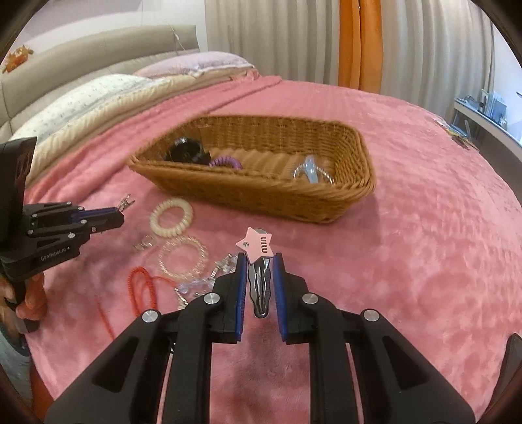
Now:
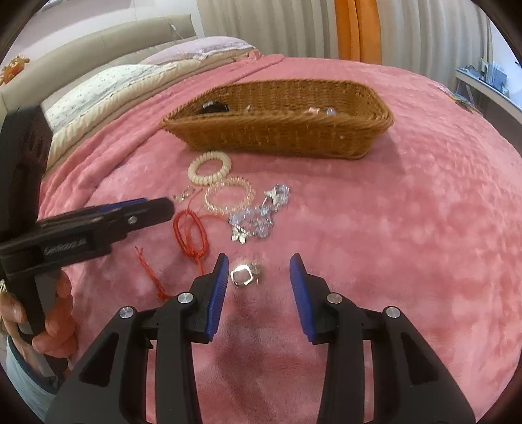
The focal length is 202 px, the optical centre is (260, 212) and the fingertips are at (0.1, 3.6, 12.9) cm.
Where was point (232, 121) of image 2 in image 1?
[192, 175]
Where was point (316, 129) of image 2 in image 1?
[281, 195]
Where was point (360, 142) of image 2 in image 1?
[331, 210]
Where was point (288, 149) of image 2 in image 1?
[253, 207]
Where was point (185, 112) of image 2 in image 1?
[157, 146]
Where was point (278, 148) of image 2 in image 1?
[242, 205]
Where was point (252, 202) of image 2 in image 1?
[202, 271]
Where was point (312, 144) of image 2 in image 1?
[278, 206]
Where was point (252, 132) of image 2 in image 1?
[215, 188]
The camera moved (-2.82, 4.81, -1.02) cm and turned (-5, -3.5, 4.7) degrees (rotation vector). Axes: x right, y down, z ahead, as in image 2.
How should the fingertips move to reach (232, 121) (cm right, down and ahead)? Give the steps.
Match in image 1: (192, 175)
Lens distortion: too large to triangulate
Depth ≈ 18.8 cm
Right of the camera ≈ -2.9 cm
Down from the camera ≈ -9.2 cm
Offset = (right, down, depth) - fingertips = (-2.9, -9.2, 18.8) - (0.1, 3.6, 12.9) = (-3.0, -12.8, 5.9) cm
If I closed now, would that point be between the fingertips? no
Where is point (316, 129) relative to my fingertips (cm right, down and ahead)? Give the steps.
Match in image 1: (281, 195)
Lens distortion: too large to triangulate
Depth ≈ 17.6 cm
Right of the camera ≈ 5.3 cm
Down from the camera ≈ -8.0 cm
Offset = (right, down, depth) - fingertips = (5.3, -8.0, 17.6) - (0.1, 3.6, 12.9) = (5.2, -11.6, 4.7) cm
If I closed now, would that point be between the fingertips? no
